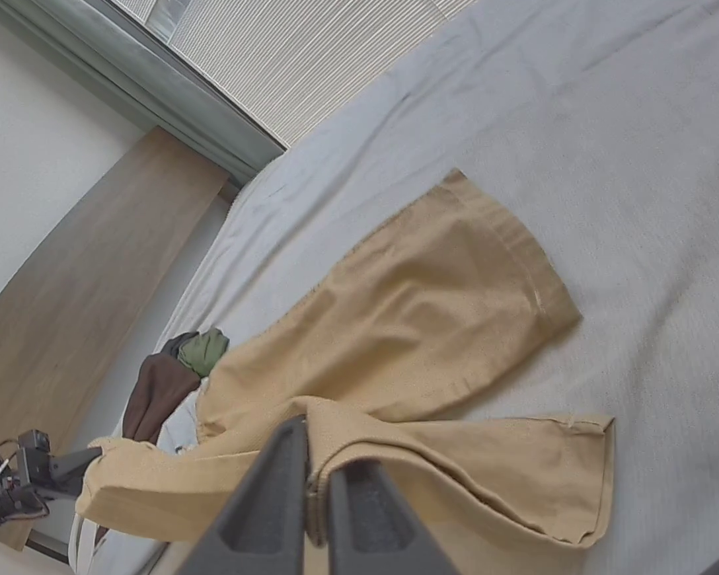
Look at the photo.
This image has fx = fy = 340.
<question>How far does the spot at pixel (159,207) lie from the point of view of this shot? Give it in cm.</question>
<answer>110.0 centimeters</answer>
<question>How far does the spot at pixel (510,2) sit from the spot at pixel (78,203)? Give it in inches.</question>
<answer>53.3 inches</answer>
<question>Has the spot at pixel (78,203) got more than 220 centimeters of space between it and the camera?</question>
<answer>nope</answer>
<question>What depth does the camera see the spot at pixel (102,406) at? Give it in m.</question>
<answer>0.808 meters</answer>
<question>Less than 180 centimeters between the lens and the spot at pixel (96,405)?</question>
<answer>yep</answer>
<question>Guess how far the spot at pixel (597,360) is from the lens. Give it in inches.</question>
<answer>7.2 inches</answer>
